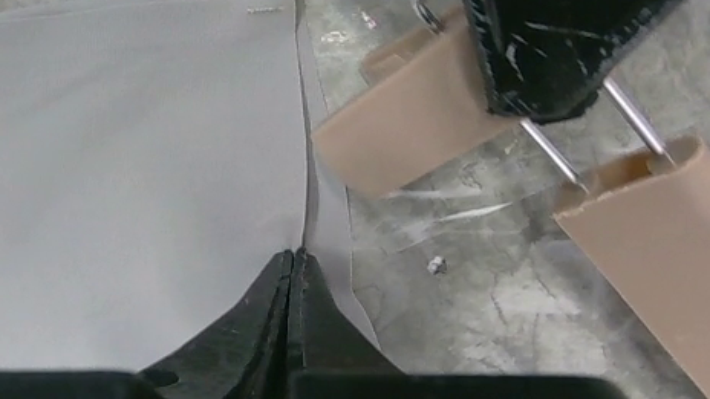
the beige clip at (675, 236) left or right of hand	right
